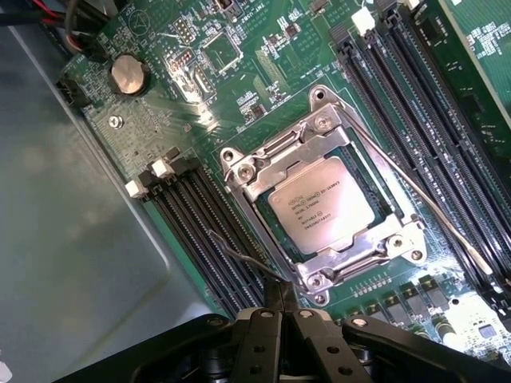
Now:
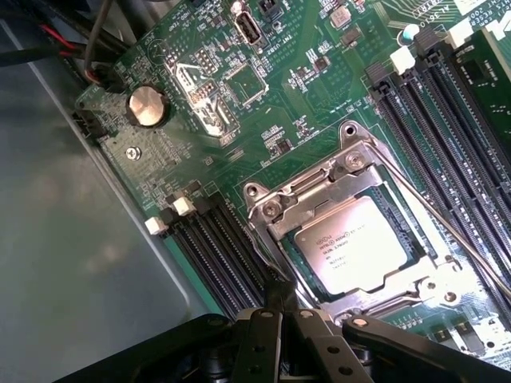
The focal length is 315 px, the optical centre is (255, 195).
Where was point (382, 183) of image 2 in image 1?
[350, 143]
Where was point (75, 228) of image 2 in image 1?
[56, 186]
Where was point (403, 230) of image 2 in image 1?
[371, 190]
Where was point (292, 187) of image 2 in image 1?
[265, 150]
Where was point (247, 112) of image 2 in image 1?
[223, 80]
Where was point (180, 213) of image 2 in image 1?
[159, 175]
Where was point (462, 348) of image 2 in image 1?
[429, 305]
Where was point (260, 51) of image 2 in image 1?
[235, 19]
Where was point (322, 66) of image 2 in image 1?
[292, 33]
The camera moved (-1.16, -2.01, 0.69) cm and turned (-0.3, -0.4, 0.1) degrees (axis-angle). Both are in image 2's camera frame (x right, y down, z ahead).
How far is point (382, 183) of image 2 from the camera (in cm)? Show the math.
Match in image 1: (350, 143)
Lens distortion: small
With the camera's turn undone = (350, 143) rotated by (0.3, 0.4, -0.1) degrees = (352, 141)
Shift in y = 141 − 183 = -42 px
Pixels from centre = 141 − 195 = -54 px
Depth = (focal length × move down − pixels from centre × move ahead) / shift = (315 × (-2.01) − (-54) × 0.69) / (-42) = (-633.15 − (-37.26)) / (-42) = -595.89 / (-42) = 14.2 cm
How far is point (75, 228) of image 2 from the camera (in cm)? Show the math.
Match in image 1: (56, 186)
Lens distortion: small
With the camera's turn undone = (56, 186) rotated by (0.3, 0.4, -0.1) degrees = (59, 185)
Shift in y = 185 − 228 = -43 px
Pixels from centre = 185 − 195 = -10 px
Depth = (focal length × move down − pixels from centre × move ahead) / shift = (315 × (-2.01) − (-10) × 0.69) / (-43) = (-633.15 − (-6.9)) / (-43) = -626.25 / (-43) = 14.6 cm
